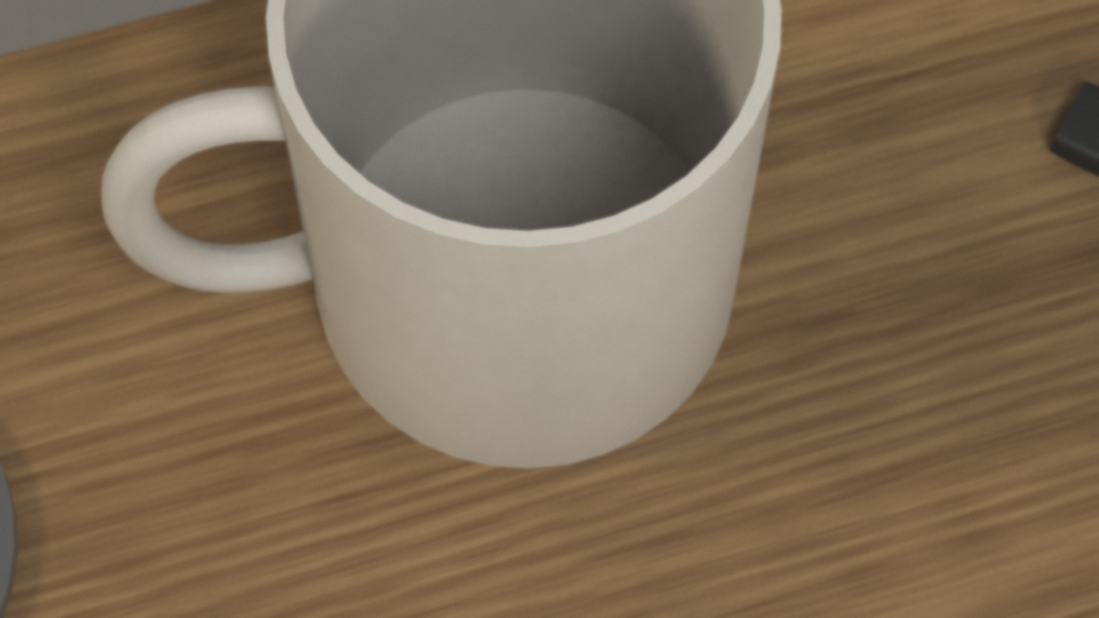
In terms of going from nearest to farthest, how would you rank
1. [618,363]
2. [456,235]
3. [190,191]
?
[456,235], [618,363], [190,191]

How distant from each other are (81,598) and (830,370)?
163mm

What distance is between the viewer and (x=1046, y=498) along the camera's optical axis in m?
0.523

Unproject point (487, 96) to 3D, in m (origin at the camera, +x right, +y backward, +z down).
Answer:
(-0.014, -0.555, -0.047)

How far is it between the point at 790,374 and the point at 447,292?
11.2 cm

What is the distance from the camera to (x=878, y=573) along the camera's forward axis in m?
0.516

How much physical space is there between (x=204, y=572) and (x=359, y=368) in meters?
0.053

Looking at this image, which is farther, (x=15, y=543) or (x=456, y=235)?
(x=15, y=543)

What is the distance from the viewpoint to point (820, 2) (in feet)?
1.869

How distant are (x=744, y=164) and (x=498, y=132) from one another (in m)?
0.116

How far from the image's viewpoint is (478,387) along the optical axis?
485 mm

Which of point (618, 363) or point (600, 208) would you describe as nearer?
point (618, 363)

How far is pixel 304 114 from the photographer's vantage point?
1.421 feet

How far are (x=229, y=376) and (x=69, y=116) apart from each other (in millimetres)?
73

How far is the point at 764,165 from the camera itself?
1.814 feet

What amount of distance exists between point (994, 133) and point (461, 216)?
120 millimetres

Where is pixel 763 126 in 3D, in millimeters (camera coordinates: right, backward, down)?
(38, -449, -33)

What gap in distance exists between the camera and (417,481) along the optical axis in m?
0.523

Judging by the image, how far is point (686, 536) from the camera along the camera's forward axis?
51.9 centimetres

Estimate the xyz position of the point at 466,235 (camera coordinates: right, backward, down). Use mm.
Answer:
(-14, -424, -12)

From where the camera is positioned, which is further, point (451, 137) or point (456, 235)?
point (451, 137)

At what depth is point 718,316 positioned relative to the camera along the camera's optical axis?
50.8 cm

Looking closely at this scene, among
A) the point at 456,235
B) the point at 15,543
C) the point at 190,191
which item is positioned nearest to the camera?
the point at 456,235
